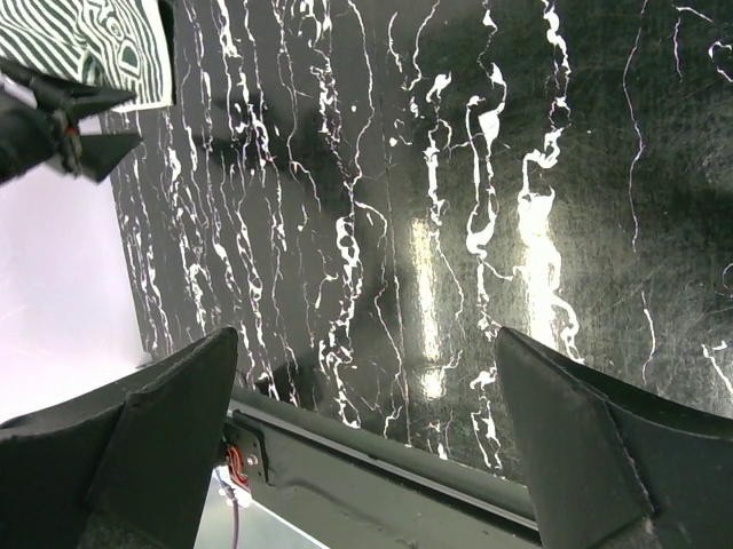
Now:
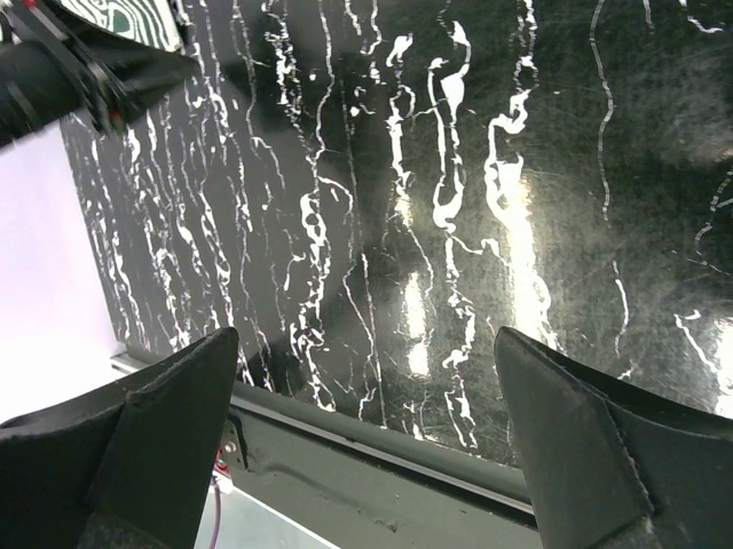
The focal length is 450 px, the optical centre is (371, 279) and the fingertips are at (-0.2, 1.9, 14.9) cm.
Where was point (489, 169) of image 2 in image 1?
[522, 201]
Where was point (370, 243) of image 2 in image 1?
[403, 265]
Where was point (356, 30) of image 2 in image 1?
[398, 67]
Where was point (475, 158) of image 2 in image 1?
[508, 189]
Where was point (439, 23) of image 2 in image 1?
[478, 64]
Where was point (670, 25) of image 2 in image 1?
[698, 75]
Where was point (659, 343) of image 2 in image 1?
[685, 372]
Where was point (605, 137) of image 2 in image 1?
[635, 175]
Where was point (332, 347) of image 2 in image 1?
[360, 364]
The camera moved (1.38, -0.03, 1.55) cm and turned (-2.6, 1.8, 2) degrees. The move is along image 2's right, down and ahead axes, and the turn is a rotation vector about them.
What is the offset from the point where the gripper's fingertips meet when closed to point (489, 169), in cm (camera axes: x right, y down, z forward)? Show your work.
In image 1: (522, 201)
Lens distortion: small
Corrected for the turn = (522, 201) rotated by (2.6, -1.8, -2) degrees = (505, 176)
Parallax in x = 505 - 489 = 16 px
Pixels from centre = 505 - 371 = 134 px
Depth = (focal length · move right - pixels from centre · move ahead) / parallax = (450 · 1.38 - 134 · 1.55) / 16 = (621 - 207.7) / 16 = 413.3 / 16 = 25.8 cm
Right of the camera = (x - centre x) · depth / focal length = (489 - 371) · 25.8 / 450 = 6.8 cm
Down from the camera = (y - centre y) · depth / focal length = (169 - 279) · 25.8 / 450 = -6.3 cm
From the fingertips = (right, down, depth) - fingertips = (6.8, -6.3, 25.8) - (-0.2, 1.9, 14.9) = (7.0, -8.2, 10.9) cm
Between the fingers? no
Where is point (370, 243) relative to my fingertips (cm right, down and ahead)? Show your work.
In image 1: (403, 265)
Lens distortion: small
Corrected for the turn = (403, 265) rotated by (2.6, -1.8, -2) degrees = (388, 244)
Parallax in x = 388 - 370 = 18 px
Pixels from centre = 388 - 371 = 17 px
Depth = (focal length · move right - pixels from centre · move ahead) / parallax = (450 · 1.38 - 17 · 1.55) / 18 = (621 - 26.35) / 18 = 594.65 / 18 = 33.0 cm
Right of the camera = (x - centre x) · depth / focal length = (370 - 371) · 33.0 / 450 = -0.1 cm
Down from the camera = (y - centre y) · depth / focal length = (243 - 279) · 33.0 / 450 = -2.6 cm
From the fingertips = (right, down, depth) - fingertips = (-0.1, -2.6, 33.0) - (-0.2, 1.9, 14.9) = (0.1, -4.5, 18.1) cm
Between the fingers? no
